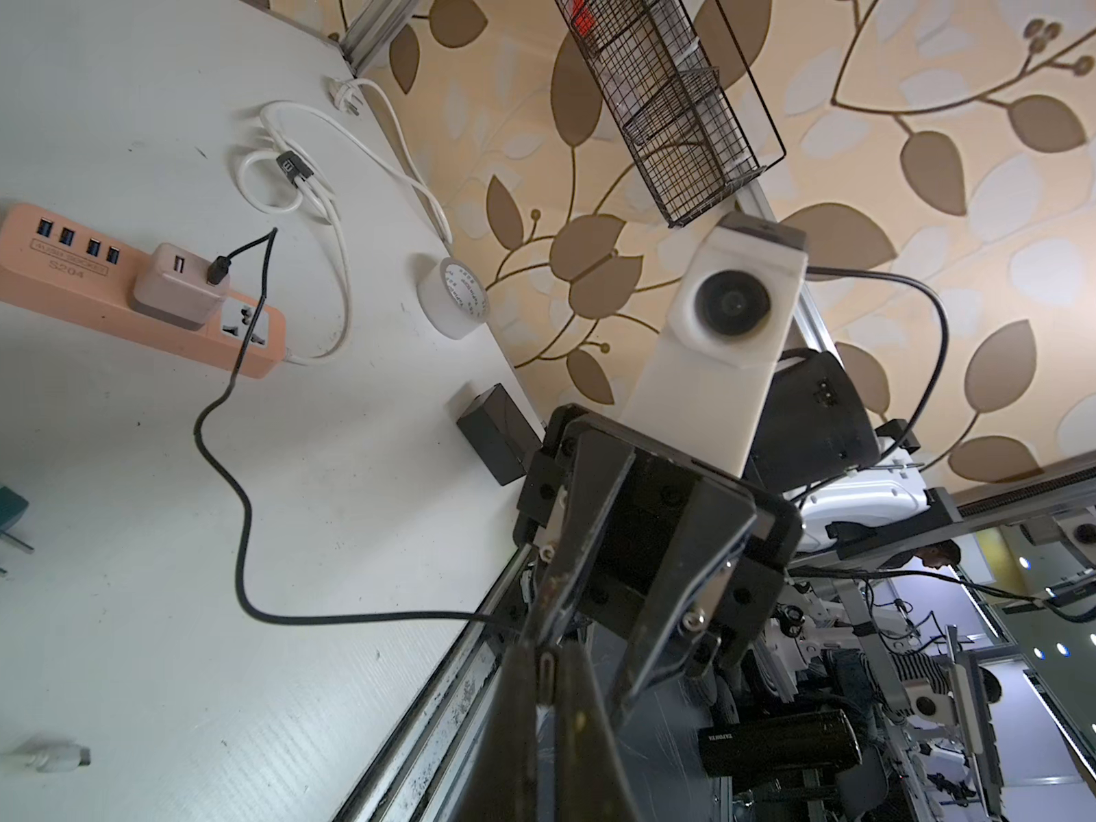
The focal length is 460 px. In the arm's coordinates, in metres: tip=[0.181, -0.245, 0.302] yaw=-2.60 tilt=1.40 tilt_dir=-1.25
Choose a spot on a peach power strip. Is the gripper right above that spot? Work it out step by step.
Peach power strip: at (57, 269)
Where the gripper would land: (63, 816)
Offset right in the image ≈ -0.156 m
Offset up in the image ≈ 0.215 m
Image right, in the arm's axes = (cos(yaw), sin(yaw)) = (cos(-2.60), sin(-2.60)) = (-0.857, -0.516)
Image up, in the arm's axes = (-sin(yaw), cos(yaw)) = (0.516, -0.857)
Move = offset right * image right + offset up * image up = -0.156 * (-0.857, -0.516) + 0.215 * (0.516, -0.857) = (0.245, -0.104) m
New position = tip + move = (0.181, -0.245) + (0.245, -0.104) = (0.426, -0.349) m
Distance to move = sqrt(0.245^2 + (-0.104)^2) = 0.266 m
Lined up (within 0.02 m)? 0.266 >= 0.02, so no
